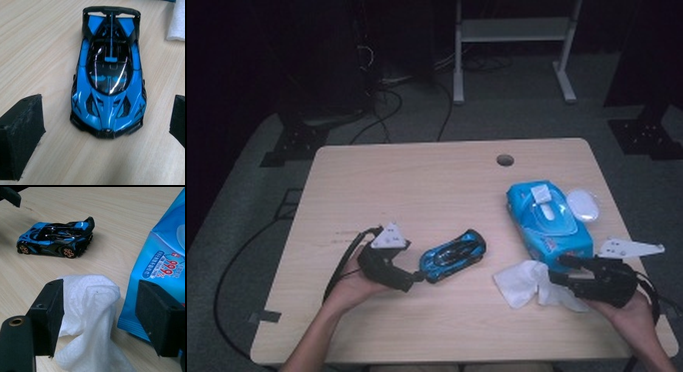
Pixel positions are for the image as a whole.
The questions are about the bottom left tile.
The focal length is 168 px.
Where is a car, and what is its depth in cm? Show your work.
Location: (56, 236)
Endpoints: (16, 245), (92, 236)
Span in pixels = √((92 − 16)² + (245 − 236)²) = 77 px
Physical span ≈ 13.1 cm
Depth = focal length × physical span ÷ span in pixels = 168 × 13.1 ÷ 77 = 28.6 cm
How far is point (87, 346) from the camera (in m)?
0.149
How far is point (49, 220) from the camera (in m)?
0.371
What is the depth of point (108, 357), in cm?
14.6
